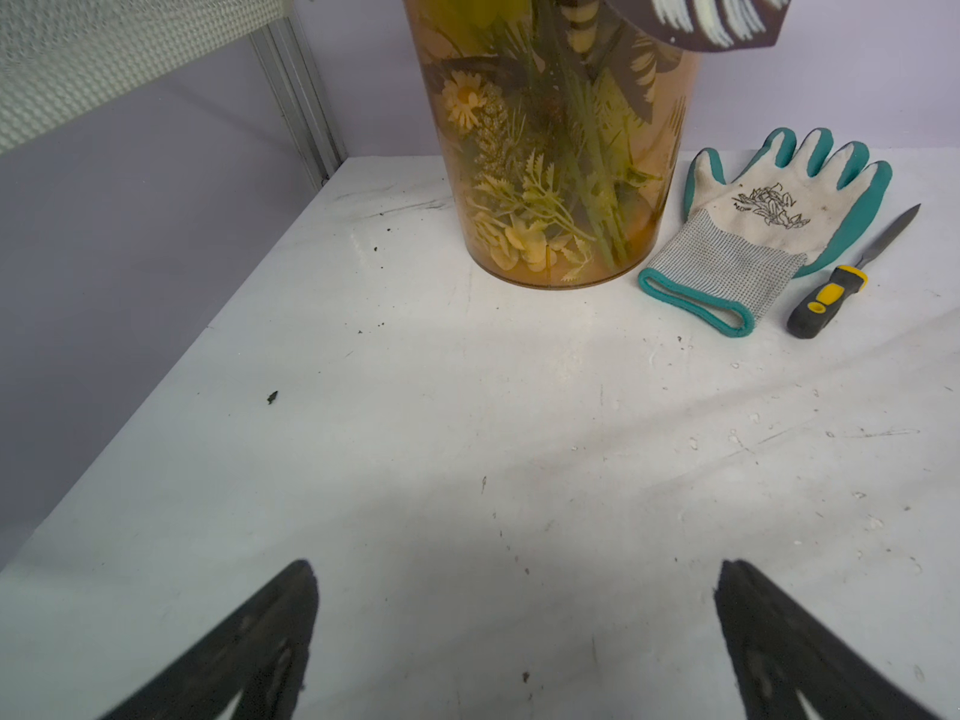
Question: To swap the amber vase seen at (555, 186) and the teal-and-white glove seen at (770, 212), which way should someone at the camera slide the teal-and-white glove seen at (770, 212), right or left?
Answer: Left

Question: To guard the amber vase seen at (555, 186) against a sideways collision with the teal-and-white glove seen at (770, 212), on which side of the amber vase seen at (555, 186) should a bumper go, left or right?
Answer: Right

